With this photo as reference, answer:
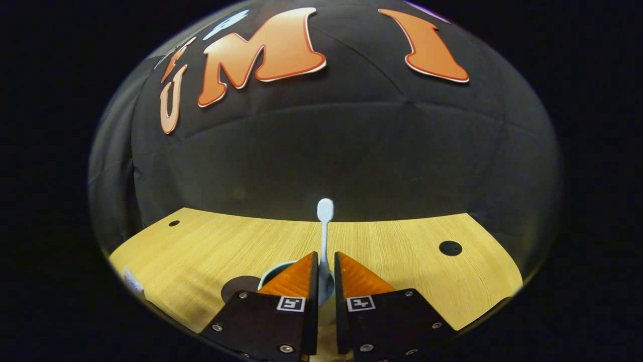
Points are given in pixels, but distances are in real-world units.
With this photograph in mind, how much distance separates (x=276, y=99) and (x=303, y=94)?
0.058m

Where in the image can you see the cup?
(274,269)

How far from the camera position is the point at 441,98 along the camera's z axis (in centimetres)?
20.1

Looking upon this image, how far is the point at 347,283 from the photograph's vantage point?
0.086 meters

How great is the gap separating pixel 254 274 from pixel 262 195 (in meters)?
0.231

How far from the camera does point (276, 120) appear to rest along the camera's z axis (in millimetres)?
296

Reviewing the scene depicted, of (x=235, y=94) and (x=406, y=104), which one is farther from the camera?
(x=235, y=94)

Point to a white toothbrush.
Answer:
(324, 221)

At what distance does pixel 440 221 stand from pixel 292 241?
0.361 m

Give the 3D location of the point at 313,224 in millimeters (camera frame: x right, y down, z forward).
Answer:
(-23, 113, 399)

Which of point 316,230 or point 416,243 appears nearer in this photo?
point 416,243

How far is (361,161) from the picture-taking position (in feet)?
1.003

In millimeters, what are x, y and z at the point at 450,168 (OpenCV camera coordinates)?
(278, -43, 266)

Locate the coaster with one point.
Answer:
[238, 287]

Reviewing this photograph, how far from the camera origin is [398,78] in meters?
0.207

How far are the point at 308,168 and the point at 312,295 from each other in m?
0.287

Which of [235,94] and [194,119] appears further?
[194,119]

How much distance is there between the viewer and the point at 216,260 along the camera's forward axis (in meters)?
0.256

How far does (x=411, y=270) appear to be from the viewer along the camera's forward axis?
19.7 centimetres

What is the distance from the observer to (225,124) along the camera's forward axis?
0.318 meters
